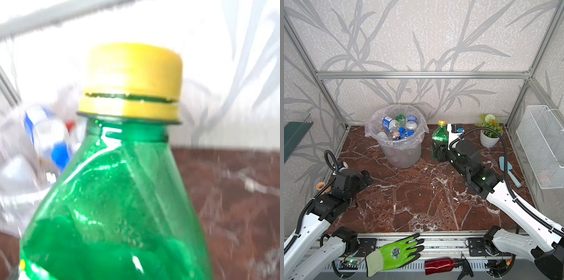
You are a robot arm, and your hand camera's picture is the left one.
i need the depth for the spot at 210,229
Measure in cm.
About 47 centimeters.
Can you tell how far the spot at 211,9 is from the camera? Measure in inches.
About 18 inches.
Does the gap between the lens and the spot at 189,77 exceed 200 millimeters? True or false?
True.
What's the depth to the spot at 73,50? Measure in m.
About 0.60 meters.
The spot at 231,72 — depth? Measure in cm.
About 52 centimeters.
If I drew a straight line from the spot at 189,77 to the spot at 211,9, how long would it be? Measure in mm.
About 138 millimeters.
